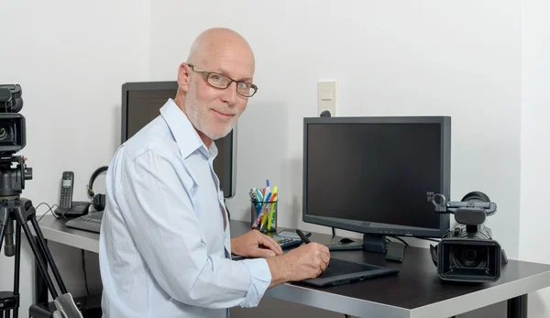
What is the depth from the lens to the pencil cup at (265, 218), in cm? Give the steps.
Opposite edges: (264, 201), (264, 233)
True span across the line of sight ≈ 11.6 cm
Span in pixels = 233 − 201 = 32 px
Focal length ≈ 680 px
Depth = focal length × true span ÷ span in pixels = 680 × 11.6 ÷ 32 = 246.5 cm
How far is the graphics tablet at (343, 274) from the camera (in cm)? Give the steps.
Opposite edges: (300, 283), (394, 269)
True span across the line of sight ≈ 24.9 cm
Span in pixels = √((394 − 300)² + (283 − 269)²) = 95 px
Depth = focal length × true span ÷ span in pixels = 680 × 24.9 ÷ 95 = 178.2 cm
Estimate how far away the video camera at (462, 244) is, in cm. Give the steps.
Opposite edges: (471, 191), (471, 282)
True span across the line of sight ≈ 23.0 cm
Span in pixels = 282 − 191 = 91 px
Depth = focal length × true span ÷ span in pixels = 680 × 23.0 ÷ 91 = 171.9 cm
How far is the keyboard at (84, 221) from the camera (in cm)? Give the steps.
Opposite edges: (65, 223), (100, 230)
True span across the line of sight ≈ 13.5 cm
Span in pixels = √((100 − 65)² + (230 − 223)²) = 36 px
Depth = focal length × true span ÷ span in pixels = 680 × 13.5 ÷ 36 = 255.0 cm
